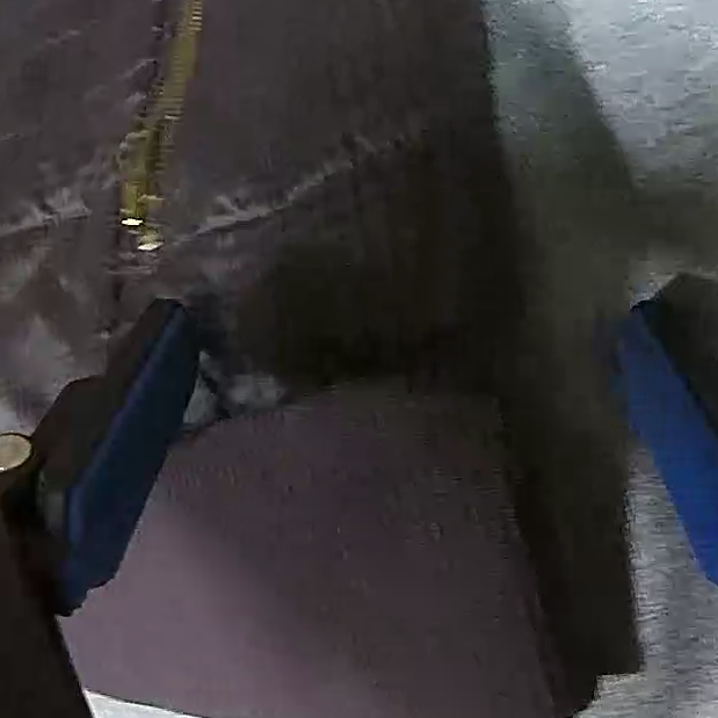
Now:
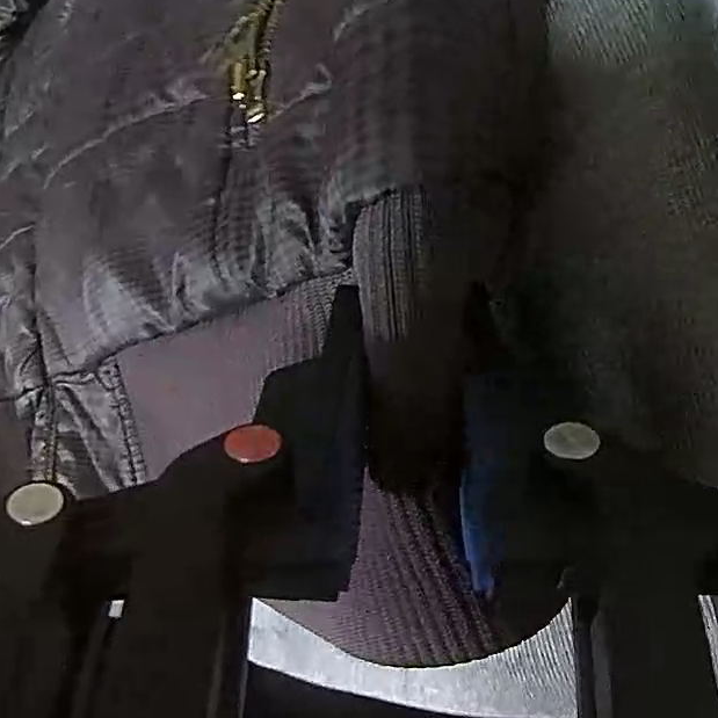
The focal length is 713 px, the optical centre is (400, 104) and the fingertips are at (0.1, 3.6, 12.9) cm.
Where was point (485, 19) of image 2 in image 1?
[428, 183]
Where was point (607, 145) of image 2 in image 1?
[552, 314]
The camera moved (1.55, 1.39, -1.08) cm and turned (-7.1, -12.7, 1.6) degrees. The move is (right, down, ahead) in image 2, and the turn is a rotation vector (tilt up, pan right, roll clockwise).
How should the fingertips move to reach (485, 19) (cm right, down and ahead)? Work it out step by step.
Same point in image 1: (428, 183)
Lens distortion: small
With the camera's turn undone = (428, 183) rotated by (7.1, 12.7, -1.6) degrees = (591, 92)
Disparity in x = 591 − 485 = 106 px
Pixels from centre = 591 − 400 = 191 px
Depth = (focal length × move right − pixels from centre × move ahead) / disparity = (713 × 1.55 − 191 × (-1.08)) / 106 = (1105.15 − (-206.28)) / 106 = 1311.43 / 106 = 12.4 cm
Right of the camera = (x − centre x) × depth / focal length = (485 − 400) × 12.4 / 713 = 1.5 cm
Down from the camera = (y − centre y) × depth / focal length = (19 − 104) × 12.4 / 713 = -1.5 cm
From the fingertips = (right, down, depth) − fingertips = (1.5, -1.5, 12.4) − (0.1, 3.6, 12.9) = (1.4, -5.1, -0.5) cm
Between the fingers? no
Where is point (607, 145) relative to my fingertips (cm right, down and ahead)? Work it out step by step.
Same point in image 1: (552, 314)
Lens distortion: small
With the camera's turn undone = (552, 314) rotated by (7.1, 12.7, -1.6) degrees = (726, 226)
Disparity in x = 726 − 607 = 119 px
Pixels from centre = 726 − 400 = 326 px
Depth = (focal length × move right − pixels from centre × move ahead) / disparity = (713 × 1.55 − 326 × (-1.08)) / 119 = (1105.15 − (-352.08)) / 119 = 1457.23 / 119 = 12.2 cm
Right of the camera = (x − centre x) × depth / focal length = (607 − 400) × 12.2 / 713 = 3.5 cm
Down from the camera = (y − centre y) × depth / focal length = (145 − 104) × 12.2 / 713 = 0.7 cm
From the fingertips = (right, down, depth) − fingertips = (3.5, 0.7, 12.2) − (0.1, 3.6, 12.9) = (3.4, -2.9, -0.7) cm
Between the fingers? no
